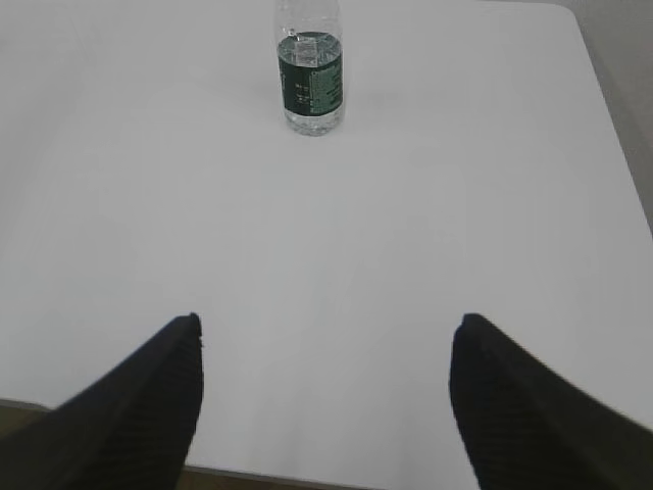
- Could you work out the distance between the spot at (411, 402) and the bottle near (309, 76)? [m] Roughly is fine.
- about 0.29 m
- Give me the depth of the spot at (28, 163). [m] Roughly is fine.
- about 0.48 m
